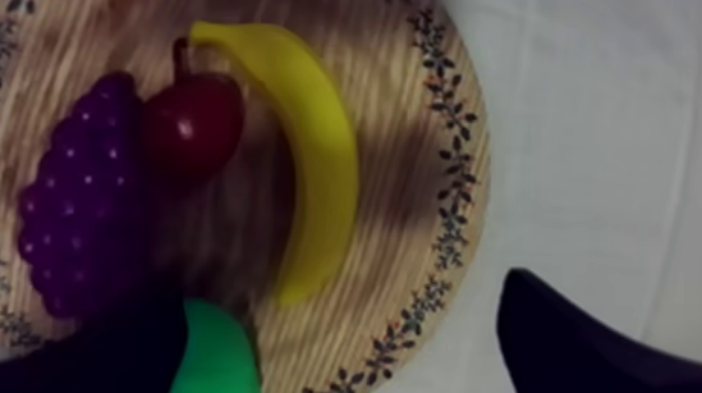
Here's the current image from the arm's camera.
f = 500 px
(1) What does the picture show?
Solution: Toy-like fruit, including a banana, a bunch of grapes and a small red fruit, lies on a round wood-patterned surface with a leafy border, with dark gripper fingers at the bottom edge.
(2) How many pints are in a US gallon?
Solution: 8 pints
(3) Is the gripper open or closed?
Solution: It's open
(4) I wonder if the wooden board at (422, 124) is further away from the camera than point (660, 14).
Solution: no
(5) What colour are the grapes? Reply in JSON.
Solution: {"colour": "purple"}
